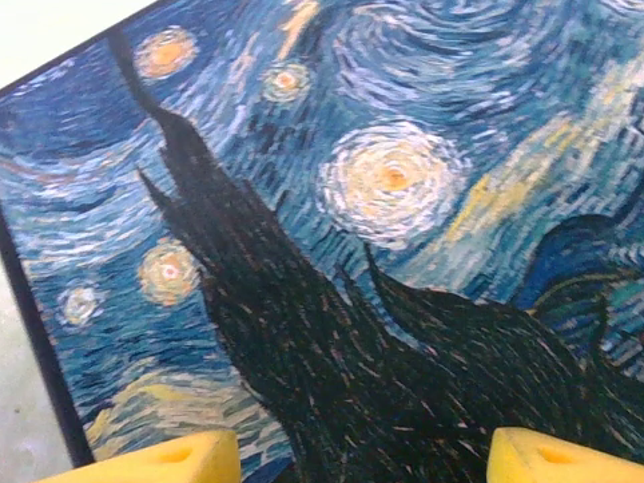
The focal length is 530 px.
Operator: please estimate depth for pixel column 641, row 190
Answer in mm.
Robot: Roughly 107 mm.
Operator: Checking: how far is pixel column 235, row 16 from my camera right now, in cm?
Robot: It's roughly 14.5 cm from the lens.
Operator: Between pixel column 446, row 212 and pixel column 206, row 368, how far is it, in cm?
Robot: Approximately 6.1 cm.
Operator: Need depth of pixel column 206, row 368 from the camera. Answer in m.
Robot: That's 0.110 m.
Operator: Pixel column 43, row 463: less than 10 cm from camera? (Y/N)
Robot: N
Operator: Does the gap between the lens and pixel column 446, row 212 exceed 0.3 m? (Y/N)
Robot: N
